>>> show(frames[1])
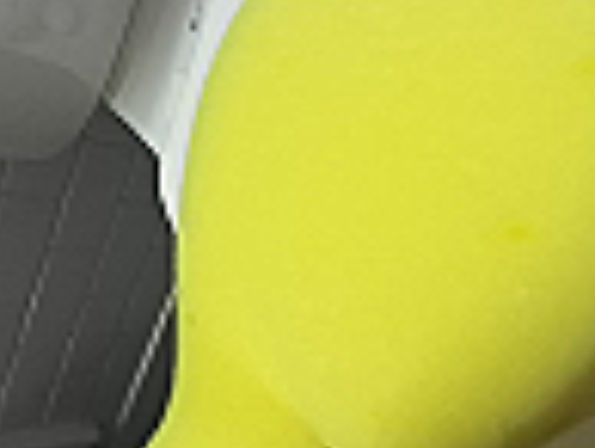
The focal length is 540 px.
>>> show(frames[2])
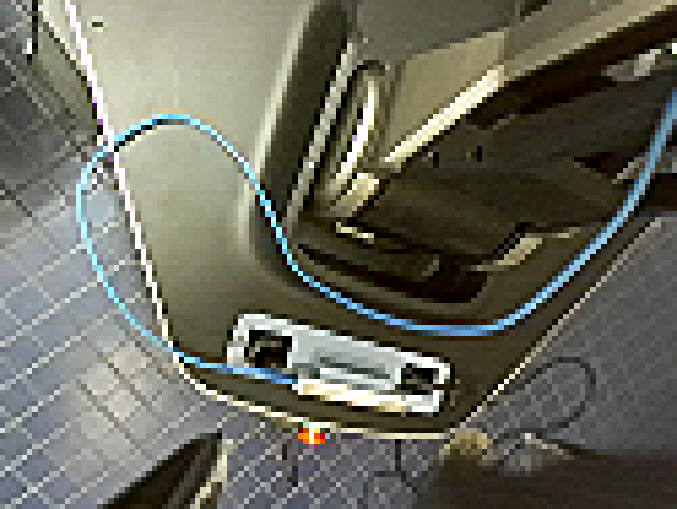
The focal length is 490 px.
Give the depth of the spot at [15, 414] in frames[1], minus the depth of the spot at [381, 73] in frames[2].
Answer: 0.430m
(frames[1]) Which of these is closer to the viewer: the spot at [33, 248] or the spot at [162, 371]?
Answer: the spot at [33, 248]
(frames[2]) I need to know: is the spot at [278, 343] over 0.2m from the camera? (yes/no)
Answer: yes
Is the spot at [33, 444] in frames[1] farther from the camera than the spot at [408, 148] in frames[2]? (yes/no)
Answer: yes
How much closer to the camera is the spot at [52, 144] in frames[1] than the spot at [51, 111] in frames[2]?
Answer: 0.165m
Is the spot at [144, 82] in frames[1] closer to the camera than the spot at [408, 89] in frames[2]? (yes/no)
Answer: no
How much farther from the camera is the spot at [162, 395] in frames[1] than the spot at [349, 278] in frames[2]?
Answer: 0.594m
